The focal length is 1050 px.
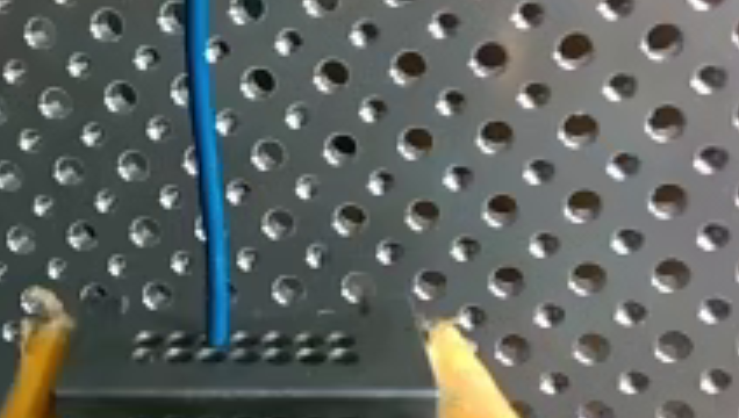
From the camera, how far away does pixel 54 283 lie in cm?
30.7

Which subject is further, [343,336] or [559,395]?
[559,395]

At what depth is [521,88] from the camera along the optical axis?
0.272m

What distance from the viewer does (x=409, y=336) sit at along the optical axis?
0.118 metres

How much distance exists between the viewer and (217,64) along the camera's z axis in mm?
279

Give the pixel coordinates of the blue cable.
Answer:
[203, 50]

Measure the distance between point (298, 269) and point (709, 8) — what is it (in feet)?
0.403

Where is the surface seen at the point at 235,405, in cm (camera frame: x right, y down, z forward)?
(-1.4, 2.0, 10.6)

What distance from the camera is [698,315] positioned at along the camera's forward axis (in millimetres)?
285

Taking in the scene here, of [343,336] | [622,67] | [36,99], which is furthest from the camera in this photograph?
[36,99]

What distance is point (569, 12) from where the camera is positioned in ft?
0.870

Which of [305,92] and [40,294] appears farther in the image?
[40,294]

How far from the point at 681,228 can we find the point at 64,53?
169 mm

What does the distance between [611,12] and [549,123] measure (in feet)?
0.100

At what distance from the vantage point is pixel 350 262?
0.293 meters

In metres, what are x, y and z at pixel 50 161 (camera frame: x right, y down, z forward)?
(-0.092, -0.014, 0.295)

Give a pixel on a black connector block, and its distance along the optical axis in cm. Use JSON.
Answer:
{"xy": [245, 384], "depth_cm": 10.7}

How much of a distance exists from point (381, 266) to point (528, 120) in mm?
56

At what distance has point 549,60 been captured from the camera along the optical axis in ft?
0.884
